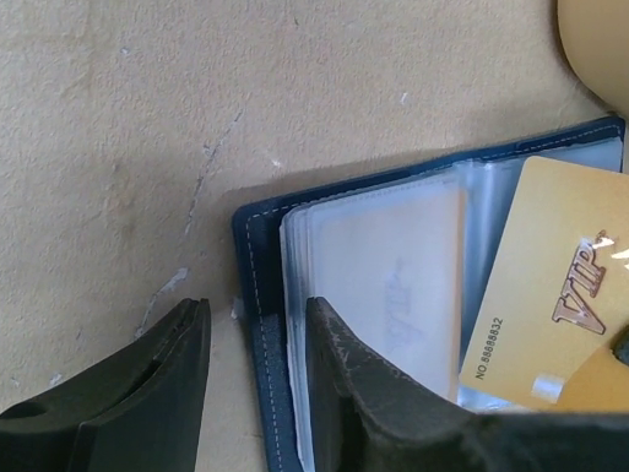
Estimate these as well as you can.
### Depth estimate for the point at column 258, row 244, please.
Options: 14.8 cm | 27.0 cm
14.8 cm

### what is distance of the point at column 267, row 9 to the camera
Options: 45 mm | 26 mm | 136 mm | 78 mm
136 mm

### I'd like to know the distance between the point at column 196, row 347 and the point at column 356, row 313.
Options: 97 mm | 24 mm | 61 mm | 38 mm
61 mm

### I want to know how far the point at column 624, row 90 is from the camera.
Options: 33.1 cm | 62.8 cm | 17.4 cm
17.4 cm

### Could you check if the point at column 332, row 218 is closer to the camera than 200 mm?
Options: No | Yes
Yes

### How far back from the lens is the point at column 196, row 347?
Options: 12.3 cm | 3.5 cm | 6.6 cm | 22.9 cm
12.3 cm

